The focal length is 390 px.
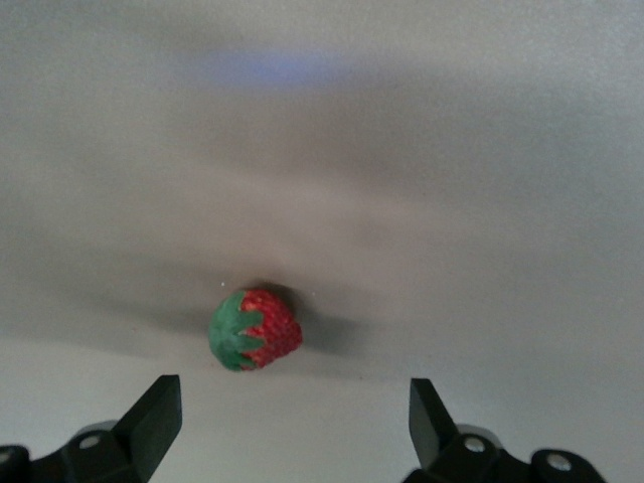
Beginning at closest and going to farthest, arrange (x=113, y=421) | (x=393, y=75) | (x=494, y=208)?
(x=393, y=75) < (x=494, y=208) < (x=113, y=421)

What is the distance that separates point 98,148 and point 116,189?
0.015 meters

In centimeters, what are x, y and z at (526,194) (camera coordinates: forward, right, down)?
(14.3, 7.5, -1.8)

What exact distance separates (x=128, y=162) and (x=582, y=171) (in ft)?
0.529

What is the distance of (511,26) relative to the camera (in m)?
0.117

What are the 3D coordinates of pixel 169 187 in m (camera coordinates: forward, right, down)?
(0.139, -0.055, -0.020)

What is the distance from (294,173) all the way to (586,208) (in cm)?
11.1

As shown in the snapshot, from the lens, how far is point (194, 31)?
11.6 cm

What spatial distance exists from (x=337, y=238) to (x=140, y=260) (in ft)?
0.255

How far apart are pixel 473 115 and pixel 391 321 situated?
0.294 ft

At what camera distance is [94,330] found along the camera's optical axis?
0.168 meters

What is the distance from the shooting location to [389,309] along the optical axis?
167 millimetres

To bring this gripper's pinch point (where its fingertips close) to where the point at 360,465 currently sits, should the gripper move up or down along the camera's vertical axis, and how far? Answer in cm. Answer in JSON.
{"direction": "down", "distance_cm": 6.6}

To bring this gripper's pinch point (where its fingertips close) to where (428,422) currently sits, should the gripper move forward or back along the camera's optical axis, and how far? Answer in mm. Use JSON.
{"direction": "back", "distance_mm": 44}

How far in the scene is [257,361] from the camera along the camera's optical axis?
147mm

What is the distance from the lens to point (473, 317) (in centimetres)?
17.0

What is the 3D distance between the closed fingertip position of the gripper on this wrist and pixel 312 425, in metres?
0.051

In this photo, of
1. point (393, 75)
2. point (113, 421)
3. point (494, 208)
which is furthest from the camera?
point (113, 421)

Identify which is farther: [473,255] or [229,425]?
[229,425]

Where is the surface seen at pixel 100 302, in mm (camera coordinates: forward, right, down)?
(161, -94, 25)

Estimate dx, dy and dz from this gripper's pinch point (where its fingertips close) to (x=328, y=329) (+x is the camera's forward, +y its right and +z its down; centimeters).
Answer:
(0.8, 1.3, -2.2)

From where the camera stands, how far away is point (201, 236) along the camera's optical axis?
14.8 cm

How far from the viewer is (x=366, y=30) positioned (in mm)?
117

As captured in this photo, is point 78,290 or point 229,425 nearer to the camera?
point 78,290

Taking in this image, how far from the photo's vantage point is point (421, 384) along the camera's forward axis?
13.9cm

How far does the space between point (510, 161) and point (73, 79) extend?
0.482 ft

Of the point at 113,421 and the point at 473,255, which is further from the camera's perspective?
the point at 113,421
